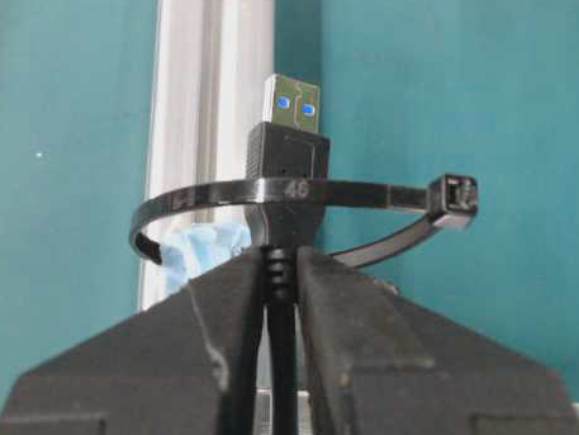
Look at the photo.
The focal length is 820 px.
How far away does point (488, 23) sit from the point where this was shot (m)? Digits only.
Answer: 0.266
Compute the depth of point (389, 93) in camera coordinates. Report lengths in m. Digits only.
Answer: 0.249
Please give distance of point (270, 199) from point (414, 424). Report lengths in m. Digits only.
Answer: 0.091
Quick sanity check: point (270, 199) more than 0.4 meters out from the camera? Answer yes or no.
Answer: no
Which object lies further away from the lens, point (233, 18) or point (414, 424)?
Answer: point (233, 18)
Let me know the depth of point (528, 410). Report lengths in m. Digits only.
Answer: 0.074
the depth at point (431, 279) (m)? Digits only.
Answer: 0.227
